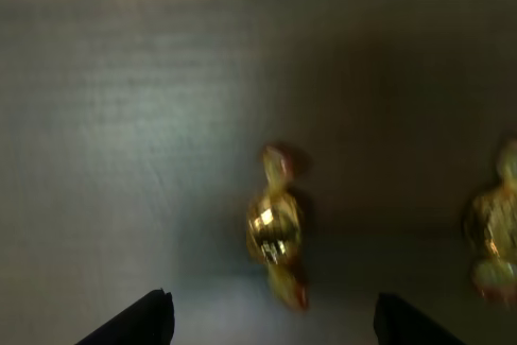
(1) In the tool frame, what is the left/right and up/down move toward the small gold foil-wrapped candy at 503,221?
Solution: Shift it 0.075 m right and 0.009 m up.
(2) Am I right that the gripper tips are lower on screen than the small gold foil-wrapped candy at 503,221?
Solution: Yes.
